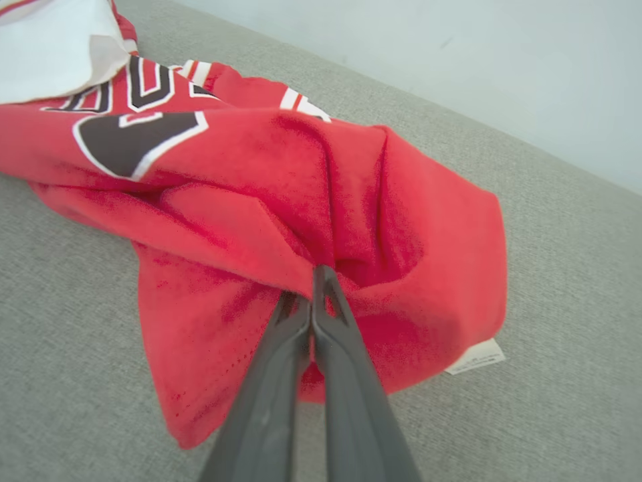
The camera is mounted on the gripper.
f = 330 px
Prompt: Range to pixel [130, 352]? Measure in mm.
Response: Looks like 139 millimetres.

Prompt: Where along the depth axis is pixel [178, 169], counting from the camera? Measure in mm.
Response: Pixel [178, 169] sits about 97 millimetres away.

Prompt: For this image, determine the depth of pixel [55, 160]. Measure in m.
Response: Close to 0.116 metres.

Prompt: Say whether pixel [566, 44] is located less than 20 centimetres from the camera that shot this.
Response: no

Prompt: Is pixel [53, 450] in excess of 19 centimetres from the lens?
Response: no

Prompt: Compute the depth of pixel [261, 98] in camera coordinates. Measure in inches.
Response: Its depth is about 8.8 inches.

